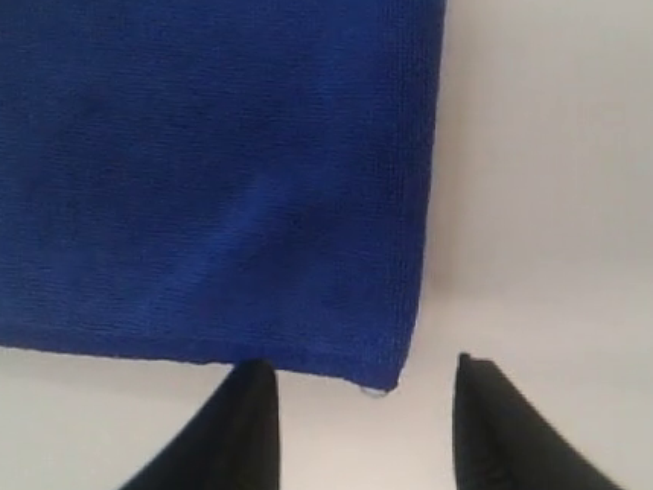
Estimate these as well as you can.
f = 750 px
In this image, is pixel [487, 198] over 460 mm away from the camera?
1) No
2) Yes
1) No
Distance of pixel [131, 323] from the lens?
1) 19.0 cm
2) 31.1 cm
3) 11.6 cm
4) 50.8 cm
1) 19.0 cm
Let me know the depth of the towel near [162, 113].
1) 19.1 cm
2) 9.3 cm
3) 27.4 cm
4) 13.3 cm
1) 19.1 cm
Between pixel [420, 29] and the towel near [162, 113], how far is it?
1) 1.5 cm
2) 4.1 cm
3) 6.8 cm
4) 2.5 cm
3) 6.8 cm
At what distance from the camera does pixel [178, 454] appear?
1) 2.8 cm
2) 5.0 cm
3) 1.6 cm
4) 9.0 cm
4) 9.0 cm
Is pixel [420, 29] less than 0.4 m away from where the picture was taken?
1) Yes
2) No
1) Yes
